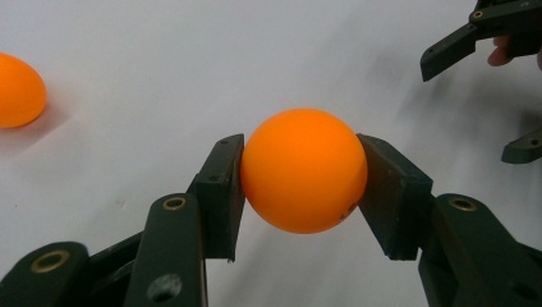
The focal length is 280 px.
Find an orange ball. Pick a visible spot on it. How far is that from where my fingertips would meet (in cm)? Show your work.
Where the fingertips would meet: at (295, 158), depth ≈ 11.2 cm
Orange ball: at (23, 92), depth ≈ 14.6 cm
Ahead = object depth − fingertip depth = 14.6 − 11.2 = 3.4 cm
Right of the fingertips ≈ -14.1 cm
Down from the fingertips ≈ -3.4 cm
Distance = √(ahead² + right² + down²) = √(3.4² + (-14.1)² + (-3.4)²) = 14.9 cm
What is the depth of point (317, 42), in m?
0.244
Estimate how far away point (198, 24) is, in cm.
22.9
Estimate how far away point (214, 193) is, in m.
0.074
